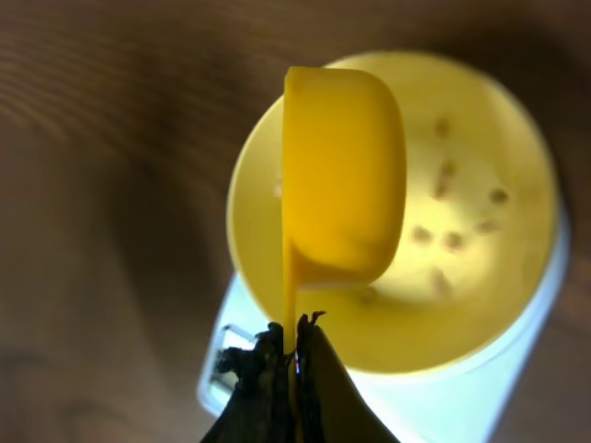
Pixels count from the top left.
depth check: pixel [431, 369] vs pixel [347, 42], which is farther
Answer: Pixel [347, 42]
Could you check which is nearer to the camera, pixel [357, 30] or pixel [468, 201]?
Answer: Pixel [468, 201]
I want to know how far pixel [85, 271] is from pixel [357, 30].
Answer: Approximately 27.2 centimeters
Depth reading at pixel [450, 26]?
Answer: Approximately 21.9 centimeters
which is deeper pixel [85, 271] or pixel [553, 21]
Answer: Pixel [85, 271]
